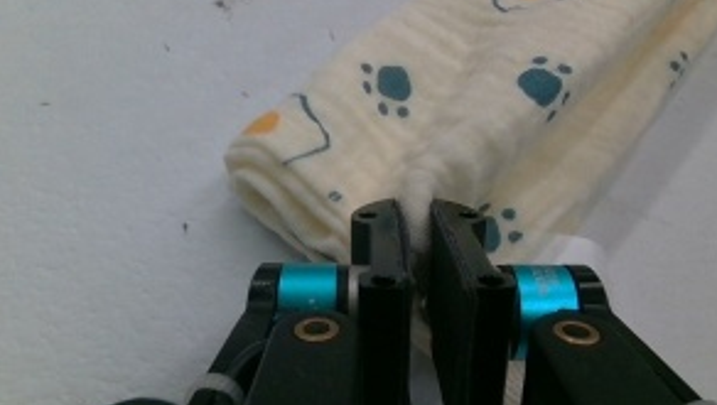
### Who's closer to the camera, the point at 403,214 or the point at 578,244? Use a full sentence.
Of the two, the point at 403,214 and the point at 578,244, the one nearest the camera is the point at 403,214.

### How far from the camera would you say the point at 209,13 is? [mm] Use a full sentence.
From the lens, the point at 209,13 is about 179mm away.

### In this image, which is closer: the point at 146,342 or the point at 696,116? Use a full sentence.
Depth-wise, of the point at 146,342 and the point at 696,116, the nearer is the point at 146,342.

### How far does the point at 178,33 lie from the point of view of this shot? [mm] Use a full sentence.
In this image, the depth of the point at 178,33 is roughly 172mm.

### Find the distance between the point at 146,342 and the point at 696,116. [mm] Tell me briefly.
Straight-line distance, the point at 146,342 to the point at 696,116: 176mm.

